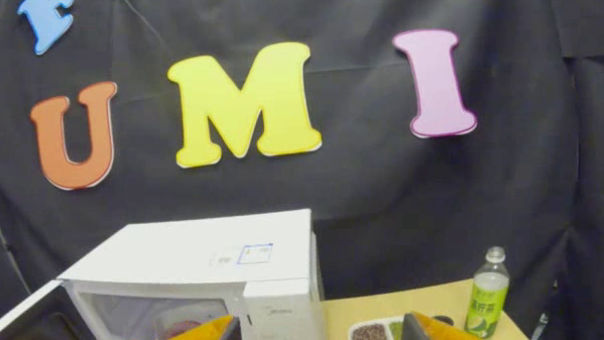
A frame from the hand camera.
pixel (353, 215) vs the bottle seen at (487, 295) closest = bottle seen at (487, 295)
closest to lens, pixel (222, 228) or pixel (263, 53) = pixel (222, 228)
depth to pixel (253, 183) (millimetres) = 757
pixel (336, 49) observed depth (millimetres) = 711
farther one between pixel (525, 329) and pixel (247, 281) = pixel (525, 329)
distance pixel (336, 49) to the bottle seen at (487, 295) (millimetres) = 658
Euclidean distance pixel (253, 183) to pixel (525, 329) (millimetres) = 1108
